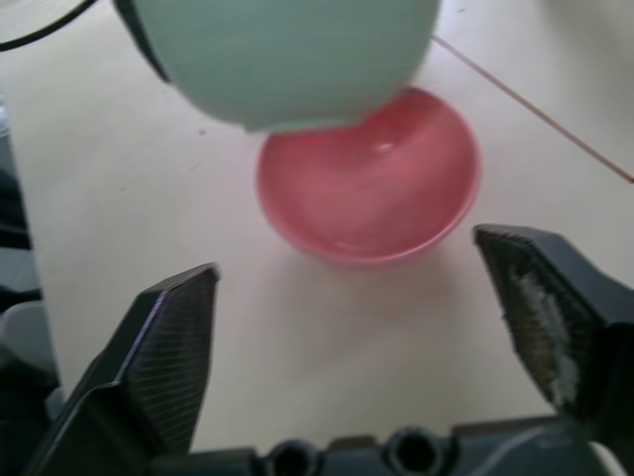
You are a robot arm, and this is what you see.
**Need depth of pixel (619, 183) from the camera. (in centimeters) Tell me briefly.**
From the lens, pixel (619, 183) is about 25.0 cm away.

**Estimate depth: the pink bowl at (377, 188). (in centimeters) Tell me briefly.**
The pink bowl at (377, 188) appears at a camera distance of 25.9 cm.

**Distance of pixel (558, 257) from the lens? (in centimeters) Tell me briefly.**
Pixel (558, 257) appears at a camera distance of 7.1 cm.

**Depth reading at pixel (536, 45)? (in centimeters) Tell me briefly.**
The camera is separated from pixel (536, 45) by 32.1 cm.

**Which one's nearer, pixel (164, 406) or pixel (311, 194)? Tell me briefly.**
Between pixel (164, 406) and pixel (311, 194), the one more in the foreground is pixel (164, 406).

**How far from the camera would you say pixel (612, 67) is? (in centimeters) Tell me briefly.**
Pixel (612, 67) has a depth from the camera of 30.1 cm.

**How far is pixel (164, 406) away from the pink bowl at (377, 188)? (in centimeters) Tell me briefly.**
The Euclidean distance from pixel (164, 406) to the pink bowl at (377, 188) measures 21.2 cm.

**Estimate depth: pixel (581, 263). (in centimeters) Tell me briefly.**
The range from the camera to pixel (581, 263) is 6.9 cm.

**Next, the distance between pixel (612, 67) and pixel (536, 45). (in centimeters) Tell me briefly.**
The distance separating pixel (612, 67) and pixel (536, 45) is roughly 5.9 cm.

